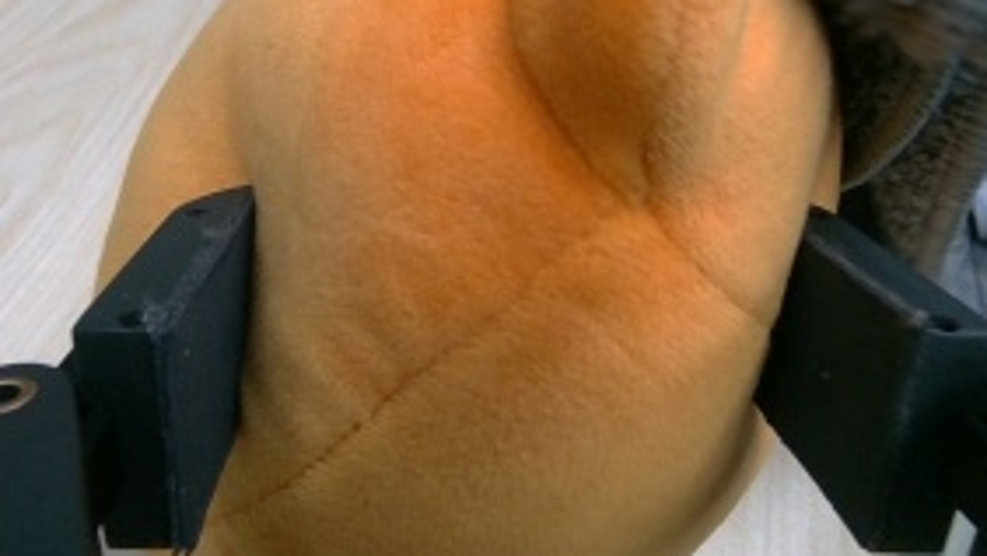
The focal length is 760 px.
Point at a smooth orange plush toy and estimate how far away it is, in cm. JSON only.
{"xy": [505, 85], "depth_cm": 7.2}
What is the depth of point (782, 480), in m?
0.17
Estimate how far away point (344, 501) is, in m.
0.08
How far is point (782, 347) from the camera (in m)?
0.08
